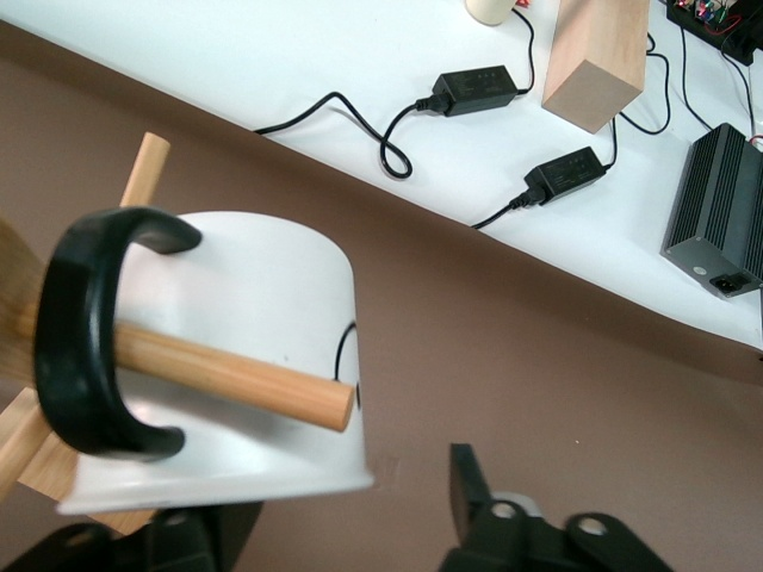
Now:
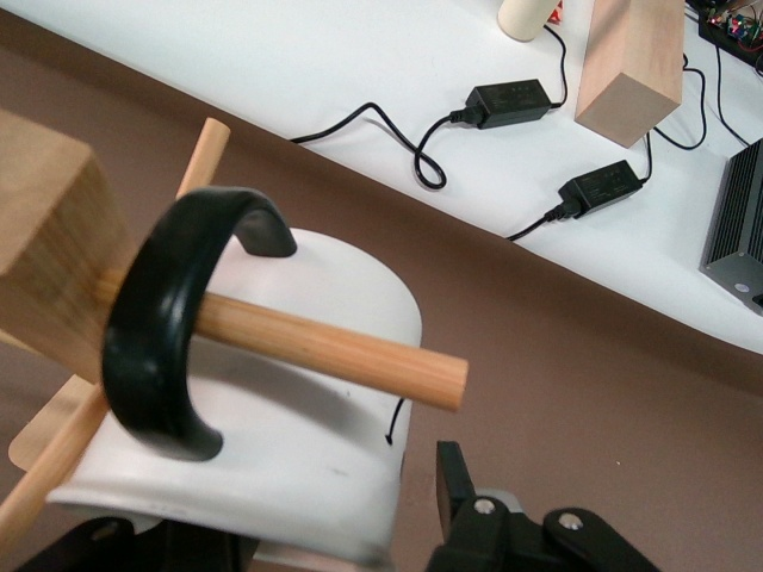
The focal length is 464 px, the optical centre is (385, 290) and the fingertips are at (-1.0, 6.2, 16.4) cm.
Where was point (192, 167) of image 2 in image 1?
[133, 181]
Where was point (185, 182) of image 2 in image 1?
[126, 195]
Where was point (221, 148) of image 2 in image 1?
[162, 160]
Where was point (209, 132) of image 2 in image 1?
[147, 147]
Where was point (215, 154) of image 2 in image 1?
[155, 166]
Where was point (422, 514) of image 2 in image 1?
[388, 496]
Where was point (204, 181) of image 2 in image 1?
[145, 195]
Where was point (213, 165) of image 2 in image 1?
[155, 176]
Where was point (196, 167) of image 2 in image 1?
[136, 181]
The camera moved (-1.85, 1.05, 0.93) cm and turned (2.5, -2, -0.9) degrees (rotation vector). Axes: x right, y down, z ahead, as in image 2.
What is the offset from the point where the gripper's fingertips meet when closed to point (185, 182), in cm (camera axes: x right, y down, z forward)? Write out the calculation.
In image 1: (126, 195)
Lens distortion: small
Without the rotation = (126, 195) rotated by (-2.5, 2, 0.9) degrees = (150, 214)
Disparity in x = 150 - 185 = -35 px
Pixels from centre = 150 - 385 = -235 px
Depth = (focal length · move right - pixels from centre · move ahead) / disparity = (464 · (-1.85) - (-235) · 0.93) / (-35) = (-858.4 - (-218.55)) / (-35) = -639.85 / (-35) = 18.3 cm
Right of the camera = (x - centre x) · depth / focal length = (185 - 385) · 18.3 / 464 = -7.9 cm
Down from the camera = (y - centre y) · depth / focal length = (182 - 290) · 18.3 / 464 = -4.3 cm
From the fingertips = (right, down, depth) - fingertips = (-7.9, -4.3, 18.3) - (-1.0, 6.2, 16.4) = (-6.9, -10.5, 1.9) cm
Between the fingers? no
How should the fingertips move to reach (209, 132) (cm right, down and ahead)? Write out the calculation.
In image 1: (147, 147)
Lens distortion: small
Without the rotation = (147, 147) rotated by (-2.5, 2, 0.9) degrees = (172, 168)
Disparity in x = 172 - 209 = -37 px
Pixels from centre = 172 - 385 = -213 px
Depth = (focal length · move right - pixels from centre · move ahead) / disparity = (464 · (-1.85) - (-213) · 0.93) / (-37) = (-858.4 - (-198.09)) / (-37) = -660.31 / (-37) = 17.8 cm
Right of the camera = (x - centre x) · depth / focal length = (209 - 385) · 17.8 / 464 = -6.8 cm
Down from the camera = (y - centre y) · depth / focal length = (132 - 290) · 17.8 / 464 = -6.1 cm
From the fingertips = (right, down, depth) - fingertips = (-6.8, -6.1, 17.8) - (-1.0, 6.2, 16.4) = (-5.8, -12.3, 1.4) cm
Between the fingers? no
